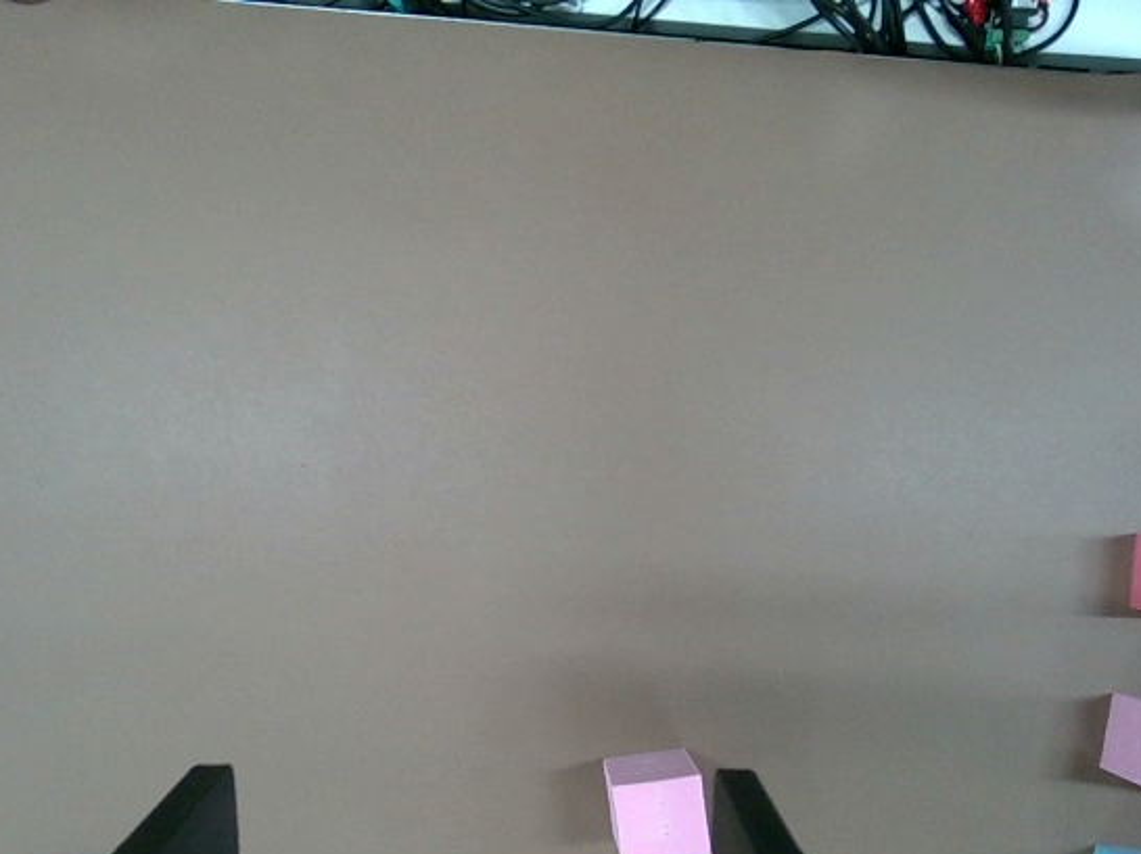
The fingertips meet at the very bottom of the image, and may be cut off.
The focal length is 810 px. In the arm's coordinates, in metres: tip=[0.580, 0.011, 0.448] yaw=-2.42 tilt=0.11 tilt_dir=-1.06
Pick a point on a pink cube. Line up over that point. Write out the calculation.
Pink cube: at (655, 788)
Where the gripper would land: (499, 607)
Error right in the image ≈ 0.106 m
Error up in the image ≈ -0.123 m
Image right, in the arm's axes = (cos(yaw), sin(yaw)) = (cos(-2.42), sin(-2.42)) = (-0.751, -0.661)
Image up, in the arm's axes = (-sin(yaw), cos(yaw)) = (0.661, -0.751)
Move = error right * image right + error up * image up = 0.106 * (-0.751, -0.661) + (-0.123) * (0.661, -0.751) = (-0.161, 0.022) m
New position = tip + move = (0.580, 0.011) + (-0.161, 0.022) = (0.419, 0.033) m
Distance to move = sqrt((-0.161)^2 + 0.022^2) = 0.162 m
Already lined up (within 0.02 m)? 0.162 >= 0.02, so no
